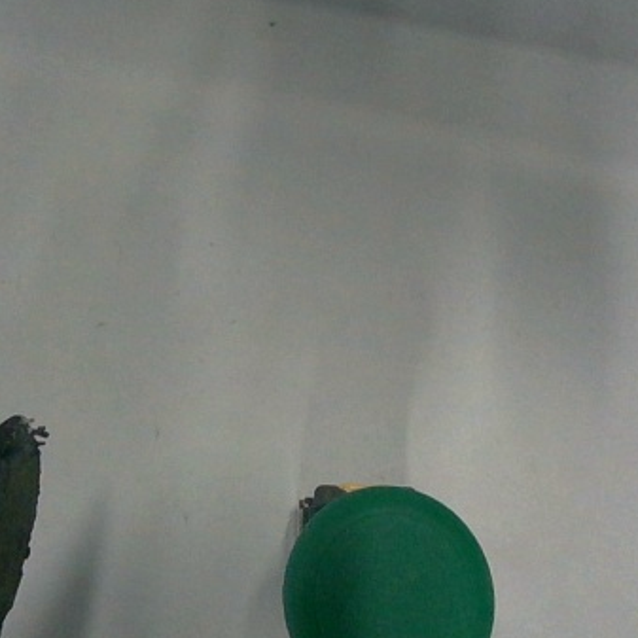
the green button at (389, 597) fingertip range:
1.9 in
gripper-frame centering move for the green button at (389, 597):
0.4 in right; 1.8 in down
